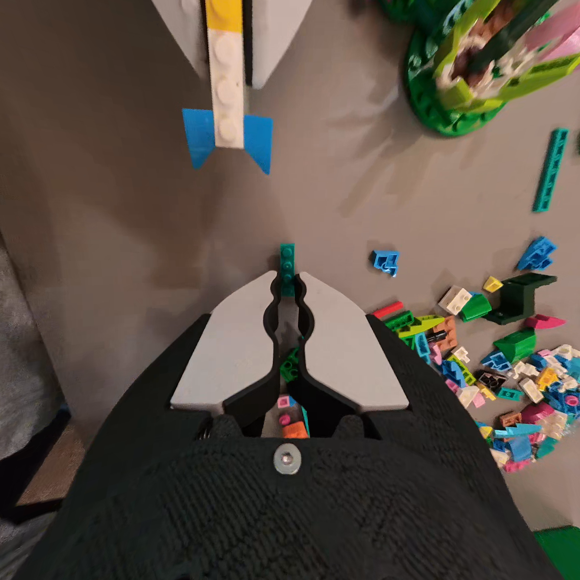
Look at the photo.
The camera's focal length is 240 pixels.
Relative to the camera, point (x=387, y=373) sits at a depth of 0.07 m.
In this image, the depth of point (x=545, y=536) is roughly 0.24 m.
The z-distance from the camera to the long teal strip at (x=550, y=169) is 0.15 m.
